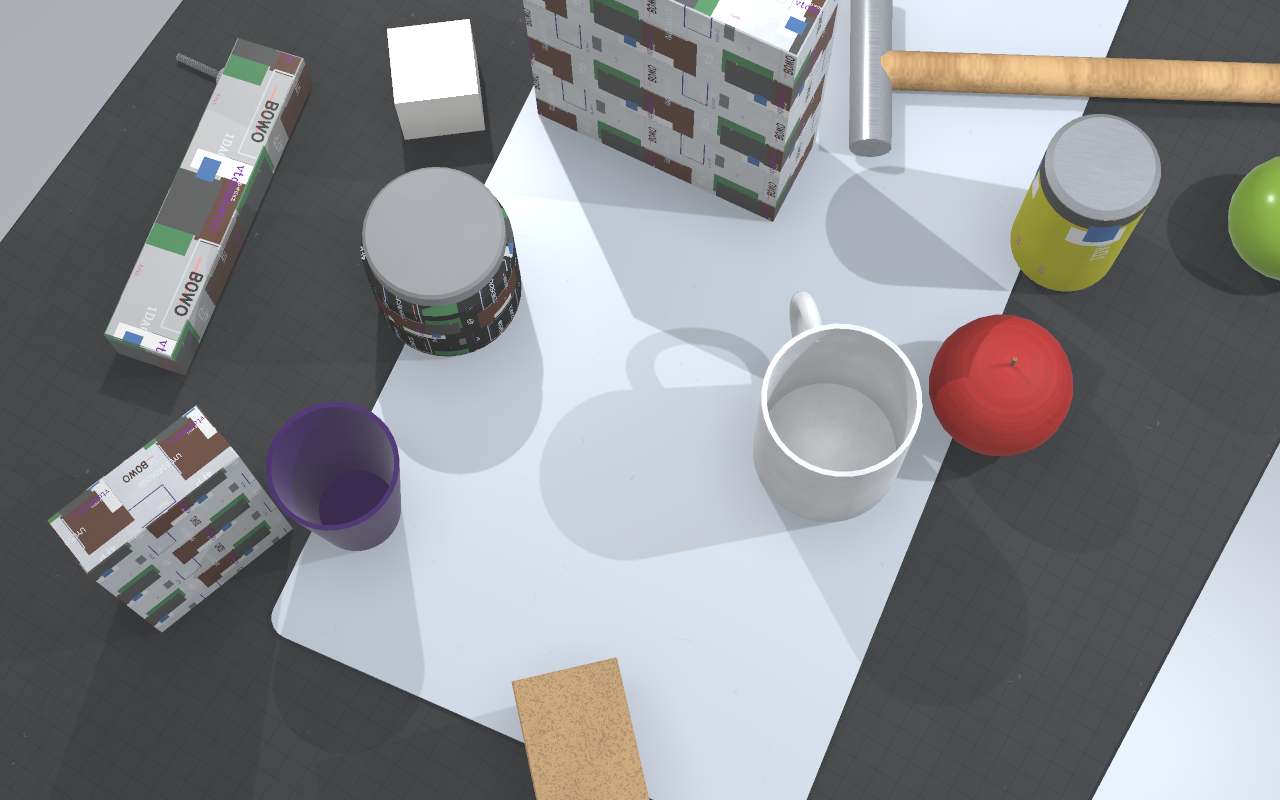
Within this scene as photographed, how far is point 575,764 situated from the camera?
104.9cm

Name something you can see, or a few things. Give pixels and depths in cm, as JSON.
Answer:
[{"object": "jar", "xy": [441, 261], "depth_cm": 111.9}, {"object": "mug", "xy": [834, 417], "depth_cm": 118.7}]

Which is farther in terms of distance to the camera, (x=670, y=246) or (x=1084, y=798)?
(x=670, y=246)

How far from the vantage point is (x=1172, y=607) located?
3.794 ft

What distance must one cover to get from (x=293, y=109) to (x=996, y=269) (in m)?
0.46

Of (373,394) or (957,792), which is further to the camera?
(373,394)

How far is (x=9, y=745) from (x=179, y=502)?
230 mm

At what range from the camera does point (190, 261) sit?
1.19 meters

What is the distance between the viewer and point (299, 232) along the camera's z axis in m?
1.23

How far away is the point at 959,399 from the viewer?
112.7cm

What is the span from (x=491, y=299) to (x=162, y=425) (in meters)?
0.23

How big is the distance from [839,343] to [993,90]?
23.0 centimetres

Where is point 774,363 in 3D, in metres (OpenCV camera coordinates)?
(0.075, -0.020, 1.093)

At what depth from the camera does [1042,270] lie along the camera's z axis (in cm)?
119.2

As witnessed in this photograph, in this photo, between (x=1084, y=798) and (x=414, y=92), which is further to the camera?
(x=414, y=92)

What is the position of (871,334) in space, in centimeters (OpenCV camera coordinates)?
(13.0, -3.7, 109.8)

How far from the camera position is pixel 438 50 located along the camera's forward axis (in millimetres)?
1213

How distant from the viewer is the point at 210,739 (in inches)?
44.78
